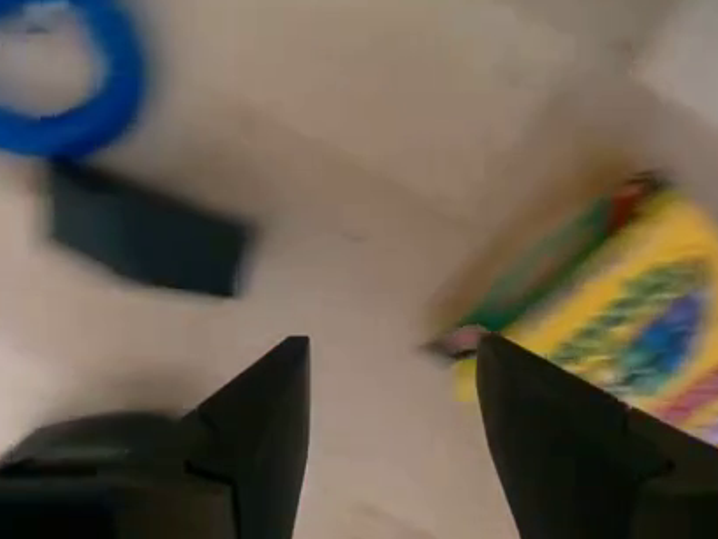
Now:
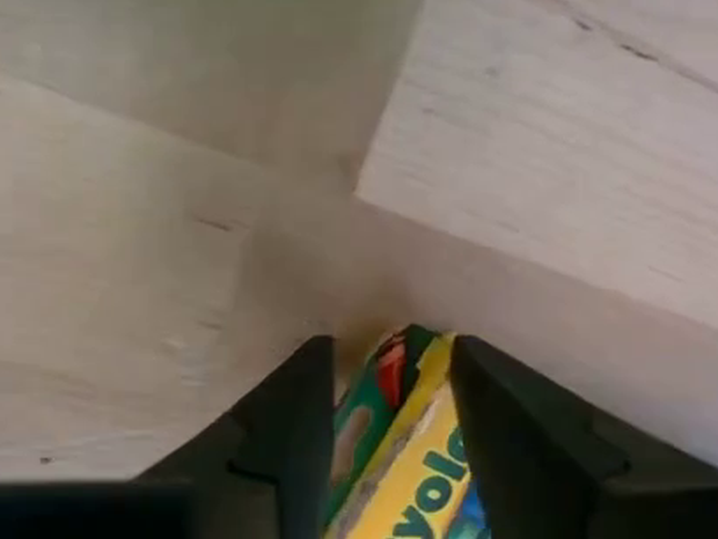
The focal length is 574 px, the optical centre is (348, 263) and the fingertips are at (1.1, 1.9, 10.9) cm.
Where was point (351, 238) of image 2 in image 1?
[621, 109]
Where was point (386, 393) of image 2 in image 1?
[611, 220]
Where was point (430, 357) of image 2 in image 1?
[654, 205]
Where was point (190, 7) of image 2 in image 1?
out of view
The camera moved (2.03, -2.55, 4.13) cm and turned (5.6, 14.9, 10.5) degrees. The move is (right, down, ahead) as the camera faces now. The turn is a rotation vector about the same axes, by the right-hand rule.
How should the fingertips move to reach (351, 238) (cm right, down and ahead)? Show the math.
Same point in image 1: (621, 109)
Lens distortion: small
Without the rotation = (621, 109) rotated by (-5.6, -14.9, -10.5) degrees = (428, 148)
Disparity in y = 148 - 238 = -90 px
Pixels from centre = 148 - 263 = -115 px
Depth = (focal length * move down - pixels from centre * move ahead) / disparity = (574 * (-2.55) - (-115) * 4.13) / (-90) = (-1463.7 - (-474.95)) / (-90) = -988.75 / (-90) = 11.0 cm
Right of the camera = (x - centre x) * depth / focal length = (351 - 348) * 11.0 / 574 = 0.1 cm
Down from the camera = (y - centre y) * depth / focal length = (238 - 263) * 11.0 / 574 = -0.5 cm
From the fingertips = (right, down, depth) - fingertips = (0.1, -0.5, 11.0) - (1.1, 1.9, 10.9) = (-1.0, -2.4, 0.1) cm
Would the fingertips close on that exact spot? no
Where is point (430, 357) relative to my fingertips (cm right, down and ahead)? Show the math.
Same point in image 1: (654, 205)
Lens distortion: small
Without the rotation = (654, 205) rotated by (-5.6, -14.9, -10.5) degrees = (472, 228)
Disparity in y = 228 - 357 = -129 px
Pixels from centre = 228 - 263 = -35 px
Depth = (focal length * move down - pixels from centre * move ahead) / disparity = (574 * (-2.55) - (-35) * 4.13) / (-129) = (-1463.7 - (-144.55)) / (-129) = -1319.15 / (-129) = 10.2 cm
Right of the camera = (x - centre x) * depth / focal length = (430 - 348) * 10.2 / 574 = 1.5 cm
Down from the camera = (y - centre y) * depth / focal length = (357 - 263) * 10.2 / 574 = 1.7 cm
From the fingertips = (right, down, depth) - fingertips = (1.5, 1.7, 10.2) - (1.1, 1.9, 10.9) = (0.4, -0.2, -0.7) cm
Would the fingertips close on that exact spot? yes
